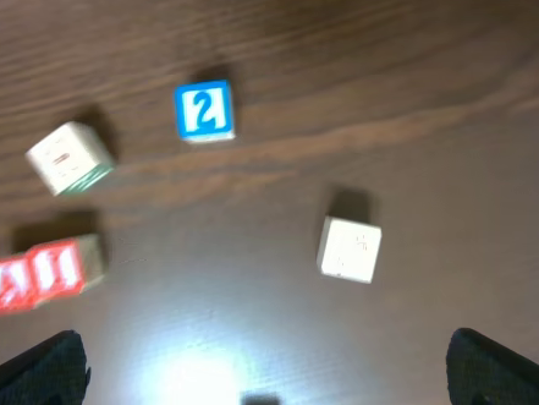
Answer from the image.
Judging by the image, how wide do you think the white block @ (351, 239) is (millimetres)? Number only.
33
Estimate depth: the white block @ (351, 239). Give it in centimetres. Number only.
22.7
